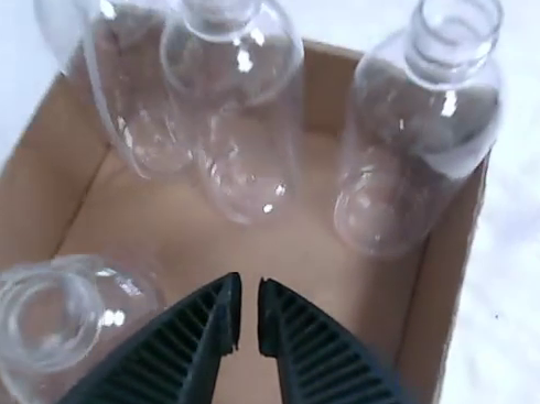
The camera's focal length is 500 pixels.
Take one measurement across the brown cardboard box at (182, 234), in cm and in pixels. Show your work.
Actual size ≈ 15.7 cm
Edges: (6, 165), (449, 339)
Size in the image = √((449 − 6)² + (339 − 165)²) = 476 px
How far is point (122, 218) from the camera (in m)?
0.225
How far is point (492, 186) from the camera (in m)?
0.224
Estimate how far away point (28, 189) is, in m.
0.188
